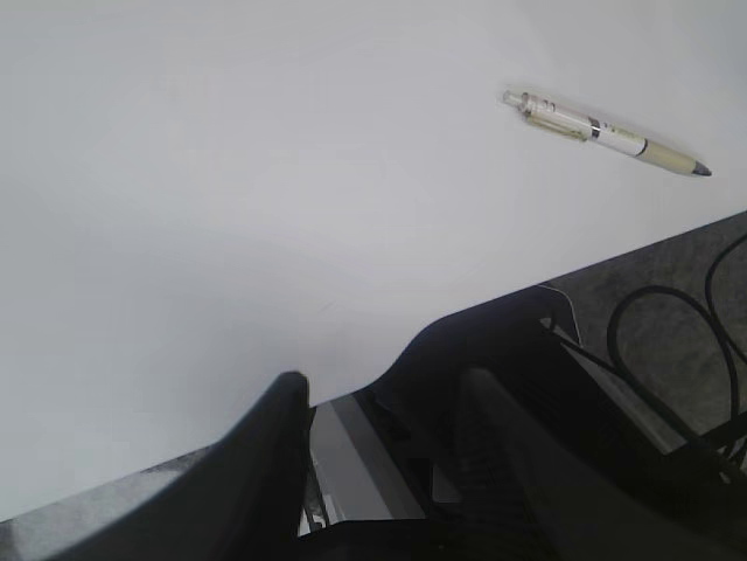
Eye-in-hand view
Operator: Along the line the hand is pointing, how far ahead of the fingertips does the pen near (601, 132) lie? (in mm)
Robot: approximately 257 mm
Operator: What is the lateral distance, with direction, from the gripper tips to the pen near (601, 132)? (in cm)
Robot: 13.4 cm right
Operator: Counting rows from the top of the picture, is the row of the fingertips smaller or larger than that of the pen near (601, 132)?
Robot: larger
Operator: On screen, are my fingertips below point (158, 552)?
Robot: no
